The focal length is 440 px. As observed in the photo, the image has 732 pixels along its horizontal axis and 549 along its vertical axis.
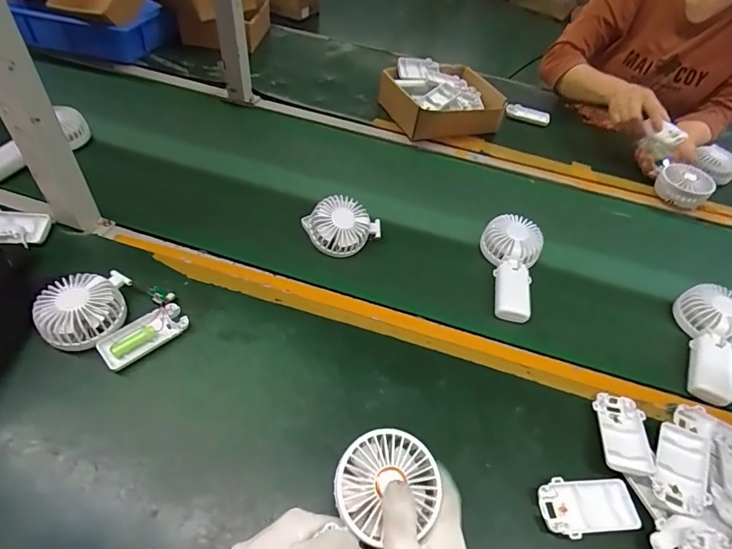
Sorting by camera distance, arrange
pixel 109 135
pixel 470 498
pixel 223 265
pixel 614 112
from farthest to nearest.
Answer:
pixel 614 112 → pixel 109 135 → pixel 223 265 → pixel 470 498

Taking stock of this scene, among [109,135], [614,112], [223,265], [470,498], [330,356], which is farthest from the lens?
[614,112]

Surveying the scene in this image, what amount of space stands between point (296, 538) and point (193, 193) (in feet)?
1.84

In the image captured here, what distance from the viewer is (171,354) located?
50.6 cm

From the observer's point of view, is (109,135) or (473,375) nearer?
(473,375)

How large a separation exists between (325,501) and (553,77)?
1002mm

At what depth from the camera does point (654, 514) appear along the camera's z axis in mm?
434

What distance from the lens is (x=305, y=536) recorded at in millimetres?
344

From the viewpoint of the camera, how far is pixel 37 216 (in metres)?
0.60

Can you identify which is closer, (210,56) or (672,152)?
(672,152)

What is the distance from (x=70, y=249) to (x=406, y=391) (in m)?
0.48

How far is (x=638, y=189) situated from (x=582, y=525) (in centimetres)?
64.6

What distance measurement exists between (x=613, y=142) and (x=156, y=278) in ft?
3.38

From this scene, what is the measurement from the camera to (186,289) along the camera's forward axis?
1.859 feet

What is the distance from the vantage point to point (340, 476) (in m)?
0.36

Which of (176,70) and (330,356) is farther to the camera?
(176,70)

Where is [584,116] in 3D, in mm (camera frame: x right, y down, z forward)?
(524, -379, 1050)

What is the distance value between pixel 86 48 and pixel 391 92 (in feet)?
2.15

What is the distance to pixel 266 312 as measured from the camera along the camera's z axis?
55.8cm

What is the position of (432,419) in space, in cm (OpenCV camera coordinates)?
(7.3, 16.1, 48.6)

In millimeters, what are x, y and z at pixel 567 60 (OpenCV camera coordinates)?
(448, -476, 974)

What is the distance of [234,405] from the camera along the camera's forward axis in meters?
0.48

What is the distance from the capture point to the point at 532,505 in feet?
1.46
